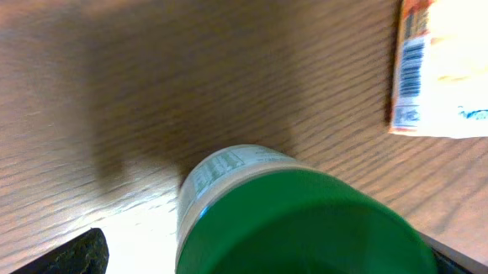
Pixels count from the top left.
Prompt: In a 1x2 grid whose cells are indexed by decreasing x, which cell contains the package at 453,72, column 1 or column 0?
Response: column 0

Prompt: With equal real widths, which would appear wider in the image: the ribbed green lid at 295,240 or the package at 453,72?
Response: the ribbed green lid

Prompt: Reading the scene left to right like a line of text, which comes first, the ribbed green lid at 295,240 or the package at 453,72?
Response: the ribbed green lid

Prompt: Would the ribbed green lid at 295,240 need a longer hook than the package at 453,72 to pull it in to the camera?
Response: no

